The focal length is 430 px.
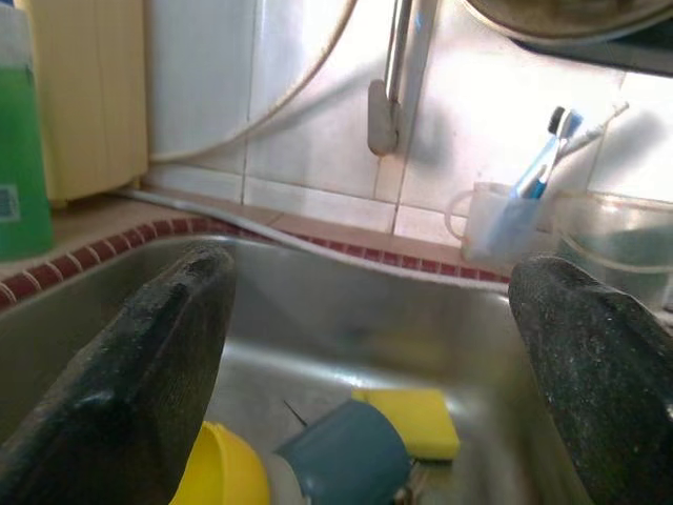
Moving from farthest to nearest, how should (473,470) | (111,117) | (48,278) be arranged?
(111,117) > (473,470) > (48,278)

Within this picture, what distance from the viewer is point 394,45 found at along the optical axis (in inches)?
16.25

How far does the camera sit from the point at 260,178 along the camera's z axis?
51.7 cm

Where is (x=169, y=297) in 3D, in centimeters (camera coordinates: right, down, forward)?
(-2.8, 0.9, 7.1)

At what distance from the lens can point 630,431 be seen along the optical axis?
0.206 ft

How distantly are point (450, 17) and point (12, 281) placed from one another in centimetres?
44.3

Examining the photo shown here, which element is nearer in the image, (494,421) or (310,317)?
(494,421)

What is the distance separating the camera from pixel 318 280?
441 millimetres

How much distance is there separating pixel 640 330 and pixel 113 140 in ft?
1.57

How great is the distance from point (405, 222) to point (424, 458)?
24.9cm

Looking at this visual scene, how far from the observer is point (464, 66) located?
0.43m

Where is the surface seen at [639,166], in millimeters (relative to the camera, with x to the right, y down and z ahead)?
(312, -81, 432)

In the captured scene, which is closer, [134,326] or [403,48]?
[134,326]

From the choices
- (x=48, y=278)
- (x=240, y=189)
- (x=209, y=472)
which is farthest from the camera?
(x=240, y=189)

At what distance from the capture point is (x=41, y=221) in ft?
1.05

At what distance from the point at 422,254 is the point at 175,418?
1.339 feet

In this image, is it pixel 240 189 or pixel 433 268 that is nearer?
pixel 433 268

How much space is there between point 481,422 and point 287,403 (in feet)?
0.64

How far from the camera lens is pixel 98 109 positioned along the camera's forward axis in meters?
0.41

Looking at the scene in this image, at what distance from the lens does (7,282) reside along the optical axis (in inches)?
11.31

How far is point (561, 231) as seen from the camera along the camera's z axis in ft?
1.24

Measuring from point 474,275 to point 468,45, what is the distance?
0.23 meters

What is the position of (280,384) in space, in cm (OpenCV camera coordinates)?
(-6.0, 15.0, 45.7)
